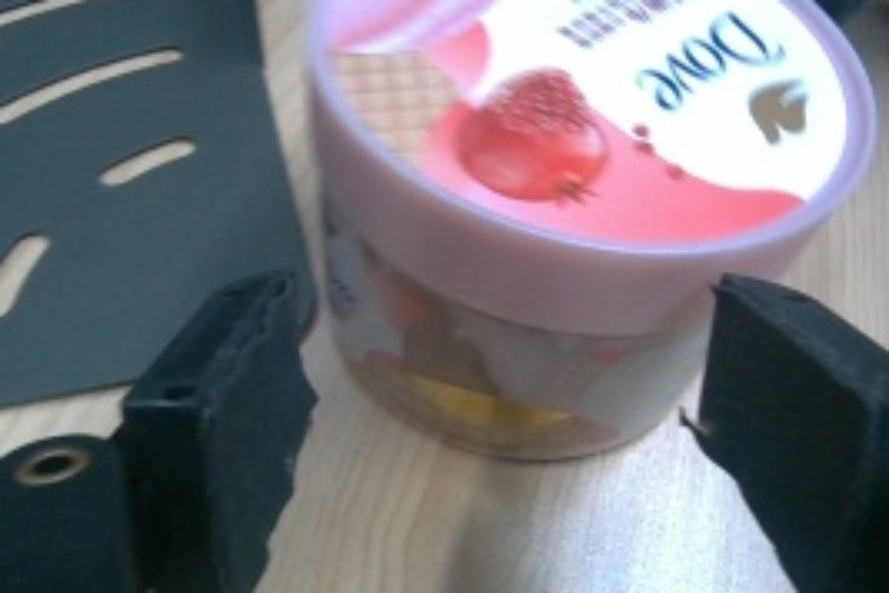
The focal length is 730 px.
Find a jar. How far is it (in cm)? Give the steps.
Pixel: (594, 108)
Edges: (324, 181), (857, 181)
Apparent size = 857 - 324 = 533 px
True size ≈ 8.2 cm
Depth = focal length × true size / apparent size = 730 × 8.2 / 533 = 11.2 cm
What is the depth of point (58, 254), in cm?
17.0
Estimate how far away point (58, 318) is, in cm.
16.0
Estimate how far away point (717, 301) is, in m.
0.092
